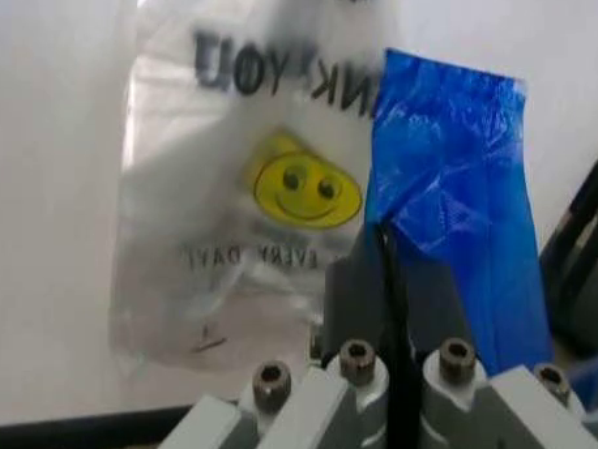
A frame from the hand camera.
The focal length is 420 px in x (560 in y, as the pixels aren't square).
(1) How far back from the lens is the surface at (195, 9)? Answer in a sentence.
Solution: The image puts the surface at (195, 9) at a depth of 0.33m.
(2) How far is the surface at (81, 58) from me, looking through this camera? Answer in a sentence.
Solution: The camera depth at the surface at (81, 58) is 0.35m.
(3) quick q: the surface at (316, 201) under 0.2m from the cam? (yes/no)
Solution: no
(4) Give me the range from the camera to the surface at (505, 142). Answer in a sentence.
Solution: The range from the camera to the surface at (505, 142) is 0.13m.
